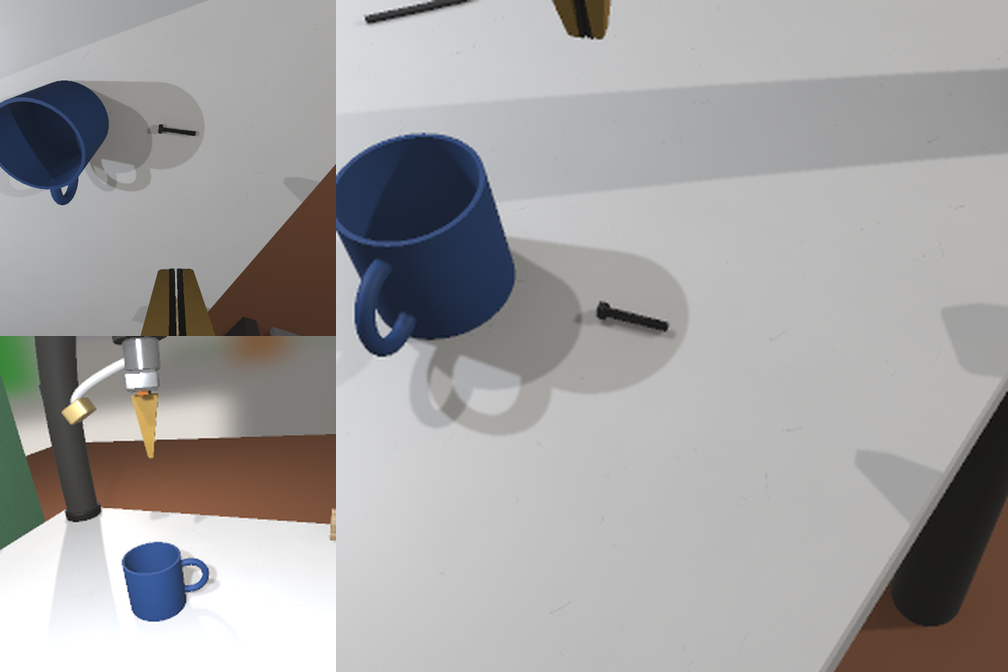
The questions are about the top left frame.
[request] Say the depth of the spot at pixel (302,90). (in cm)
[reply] 24.8 centimeters.
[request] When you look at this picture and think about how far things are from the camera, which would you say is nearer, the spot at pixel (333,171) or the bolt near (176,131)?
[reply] The bolt near (176,131).
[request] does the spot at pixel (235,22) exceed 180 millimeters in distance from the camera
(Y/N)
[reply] Y.
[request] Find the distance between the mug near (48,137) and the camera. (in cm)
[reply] 27.9 centimeters.
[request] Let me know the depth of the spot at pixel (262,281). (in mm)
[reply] 1555 millimeters.
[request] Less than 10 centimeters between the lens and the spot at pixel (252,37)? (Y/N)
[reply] N.
